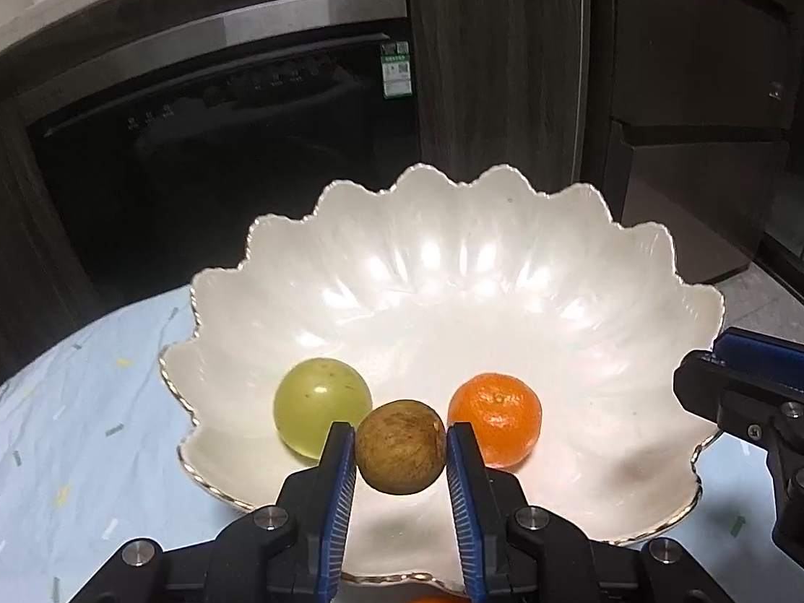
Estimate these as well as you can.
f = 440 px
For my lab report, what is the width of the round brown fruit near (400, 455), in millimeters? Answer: 23 millimeters
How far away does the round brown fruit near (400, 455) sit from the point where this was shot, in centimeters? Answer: 10.6 centimeters
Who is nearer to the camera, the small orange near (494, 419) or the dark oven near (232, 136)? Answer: the small orange
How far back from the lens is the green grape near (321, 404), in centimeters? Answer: 19.1 centimeters
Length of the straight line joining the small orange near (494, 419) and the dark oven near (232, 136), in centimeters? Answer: 56.5 centimeters
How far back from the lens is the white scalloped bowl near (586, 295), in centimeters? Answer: 27.0 centimeters
